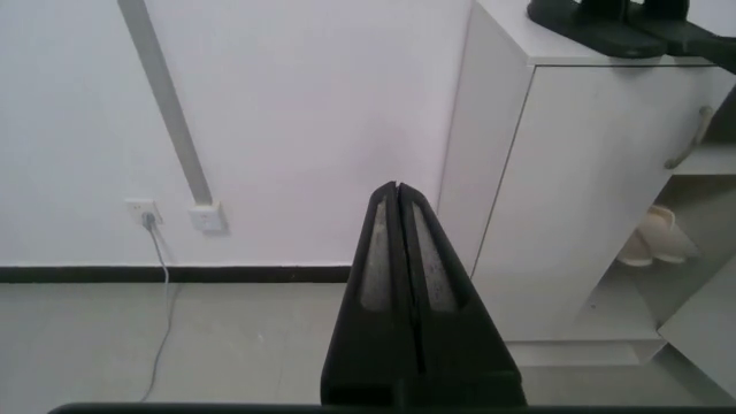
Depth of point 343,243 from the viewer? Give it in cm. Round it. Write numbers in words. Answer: ninety-seven centimetres
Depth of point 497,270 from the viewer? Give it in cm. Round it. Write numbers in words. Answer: sixty-five centimetres
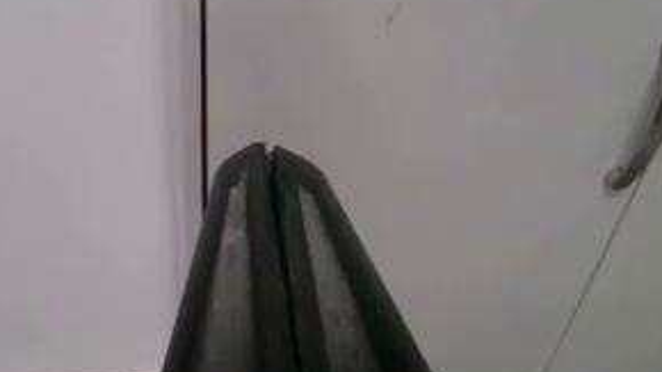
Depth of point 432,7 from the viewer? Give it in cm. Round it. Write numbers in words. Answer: thirty-five centimetres
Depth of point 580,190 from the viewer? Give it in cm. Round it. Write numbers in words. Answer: forty-five centimetres
